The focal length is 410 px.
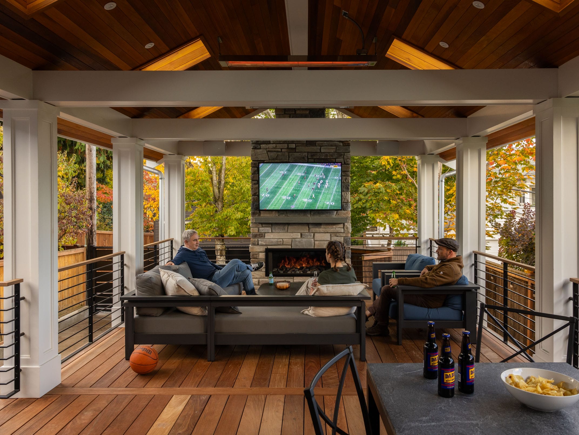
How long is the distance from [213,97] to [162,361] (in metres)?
2.48

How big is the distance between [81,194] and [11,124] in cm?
793

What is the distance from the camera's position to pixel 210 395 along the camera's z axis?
10.5 feet

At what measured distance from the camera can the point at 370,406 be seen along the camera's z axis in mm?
1916

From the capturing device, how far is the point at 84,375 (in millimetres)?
3657

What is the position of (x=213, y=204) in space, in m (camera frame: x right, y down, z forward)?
(-2.10, -0.35, 11.46)

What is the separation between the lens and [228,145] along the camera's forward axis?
314 inches

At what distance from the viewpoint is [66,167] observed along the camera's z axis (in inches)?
419

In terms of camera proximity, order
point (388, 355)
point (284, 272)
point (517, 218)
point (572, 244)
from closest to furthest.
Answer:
point (572, 244)
point (388, 355)
point (284, 272)
point (517, 218)

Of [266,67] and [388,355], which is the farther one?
[266,67]

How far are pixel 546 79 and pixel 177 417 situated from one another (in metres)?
3.85

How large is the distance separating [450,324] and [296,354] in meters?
1.65

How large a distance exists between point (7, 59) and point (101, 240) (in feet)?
31.0

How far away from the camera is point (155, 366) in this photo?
3.61m

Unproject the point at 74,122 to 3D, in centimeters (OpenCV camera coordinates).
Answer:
(-236, -104, 457)

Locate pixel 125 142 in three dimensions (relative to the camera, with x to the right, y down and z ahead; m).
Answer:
(-2.13, -0.98, 5.41)

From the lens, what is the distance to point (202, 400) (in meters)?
3.12

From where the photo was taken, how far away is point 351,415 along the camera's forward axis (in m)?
2.84

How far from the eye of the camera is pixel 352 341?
12.8 ft

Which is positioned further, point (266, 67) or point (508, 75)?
point (266, 67)

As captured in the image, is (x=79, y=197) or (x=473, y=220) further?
(x=79, y=197)

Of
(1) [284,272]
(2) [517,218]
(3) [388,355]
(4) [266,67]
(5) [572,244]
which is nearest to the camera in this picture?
(5) [572,244]

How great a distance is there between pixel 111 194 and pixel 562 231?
12.1 m
